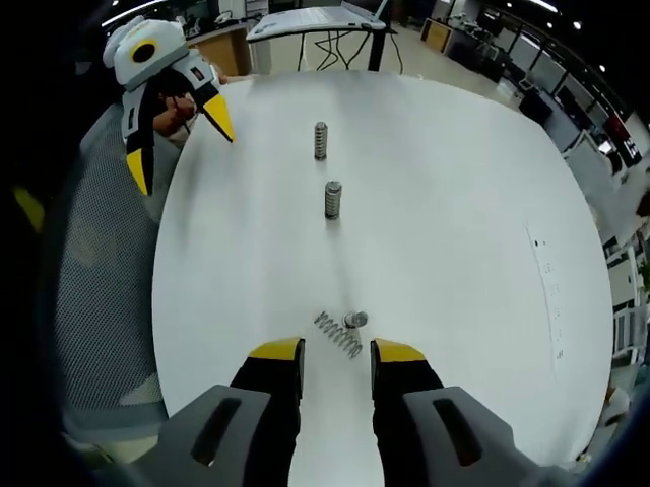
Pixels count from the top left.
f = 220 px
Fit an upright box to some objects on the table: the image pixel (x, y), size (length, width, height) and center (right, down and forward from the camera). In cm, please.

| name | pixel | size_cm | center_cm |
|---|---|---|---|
| metal bolt | [351, 320] | [1.4, 1.2, 5.8] | [2.4, 6.4, 17.1] |
| metal spring | [333, 189] | [1.4, 0.9, 5.6] | [0.8, -4.1, 21.4] |
| metal spring | [320, 142] | [1.3, 1.0, 5.6] | [-0.6, -12.3, 24.7] |

